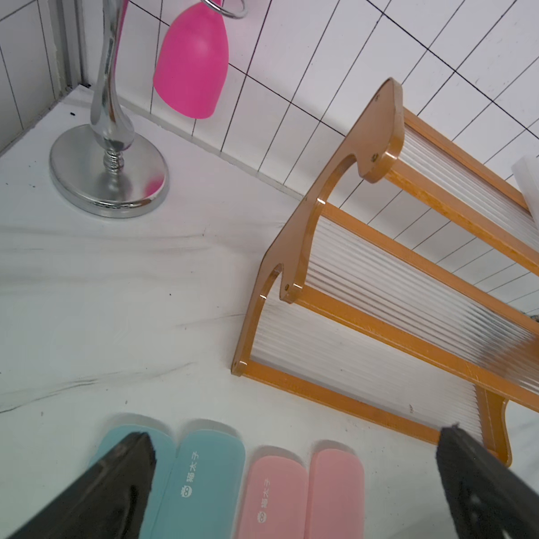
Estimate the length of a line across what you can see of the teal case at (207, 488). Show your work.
Real size: about 7.4 cm
Edge pixels: (169, 481), (238, 494)
Apparent size = sqrt((238 - 169)^2 + (494 - 481)^2) = 70 px
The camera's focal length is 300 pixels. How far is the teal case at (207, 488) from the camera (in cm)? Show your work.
Depth = focal length * real size / apparent size = 300 * 7.4 / 70 = 31.7 cm
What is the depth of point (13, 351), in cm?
30.5
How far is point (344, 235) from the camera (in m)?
0.383
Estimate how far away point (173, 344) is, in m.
0.376
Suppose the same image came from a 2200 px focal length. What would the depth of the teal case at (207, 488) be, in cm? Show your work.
Depth = focal length * real size / apparent size = 2200 * 7.4 / 70 = 232.6 cm
